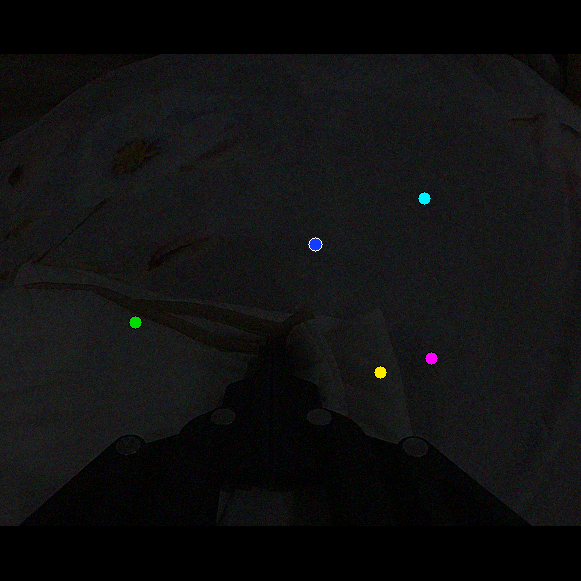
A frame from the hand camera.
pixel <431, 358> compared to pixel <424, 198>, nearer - pixel <431, 358>
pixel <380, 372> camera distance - 4 inches
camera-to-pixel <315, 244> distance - 6 inches
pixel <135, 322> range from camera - 6 inches
